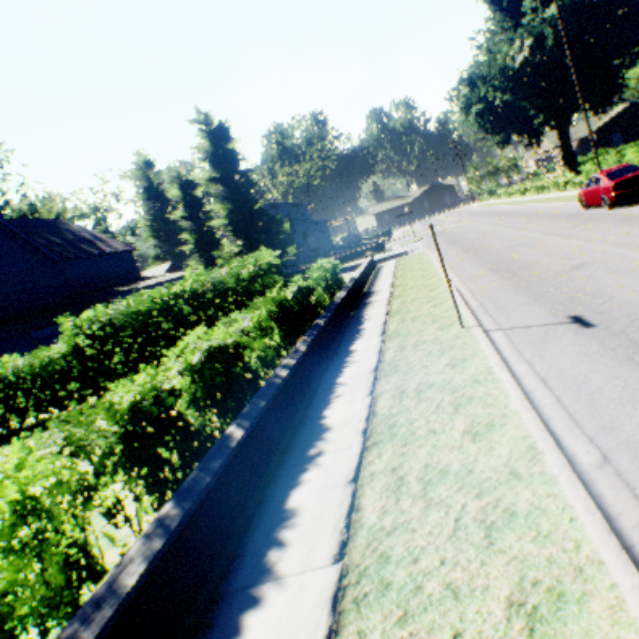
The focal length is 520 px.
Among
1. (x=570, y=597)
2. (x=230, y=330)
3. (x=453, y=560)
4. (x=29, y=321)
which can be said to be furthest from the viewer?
(x=29, y=321)

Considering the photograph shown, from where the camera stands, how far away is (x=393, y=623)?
3602mm

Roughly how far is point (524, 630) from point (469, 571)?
0.67 metres

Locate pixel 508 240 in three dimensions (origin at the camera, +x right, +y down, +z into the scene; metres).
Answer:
(8.67, -3.64, 22.55)

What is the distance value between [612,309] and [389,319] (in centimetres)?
632

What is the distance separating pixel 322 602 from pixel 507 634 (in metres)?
1.49

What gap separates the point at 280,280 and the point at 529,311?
27.2 ft

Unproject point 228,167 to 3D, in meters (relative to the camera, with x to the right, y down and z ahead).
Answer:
(-7.32, -12.83, 43.72)

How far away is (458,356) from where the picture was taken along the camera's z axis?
8659 millimetres

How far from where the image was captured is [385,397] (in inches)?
317

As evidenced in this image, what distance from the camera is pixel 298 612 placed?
412 cm

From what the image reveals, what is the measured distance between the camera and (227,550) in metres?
5.40

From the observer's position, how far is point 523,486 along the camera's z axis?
449 centimetres

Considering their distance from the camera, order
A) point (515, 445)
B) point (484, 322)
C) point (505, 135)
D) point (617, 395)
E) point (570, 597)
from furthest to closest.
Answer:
1. point (505, 135)
2. point (484, 322)
3. point (617, 395)
4. point (515, 445)
5. point (570, 597)

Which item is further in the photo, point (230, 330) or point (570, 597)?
point (230, 330)

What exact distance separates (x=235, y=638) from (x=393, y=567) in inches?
51.0

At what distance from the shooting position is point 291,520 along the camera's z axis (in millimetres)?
5507

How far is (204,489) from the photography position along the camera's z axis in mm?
5389

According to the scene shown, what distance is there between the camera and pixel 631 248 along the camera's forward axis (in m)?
12.4

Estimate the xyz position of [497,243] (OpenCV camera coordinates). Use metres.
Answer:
(8.23, -3.52, 22.82)

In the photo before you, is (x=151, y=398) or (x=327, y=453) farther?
(x=327, y=453)

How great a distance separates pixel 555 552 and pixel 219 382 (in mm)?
5552

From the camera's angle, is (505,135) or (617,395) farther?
(505,135)
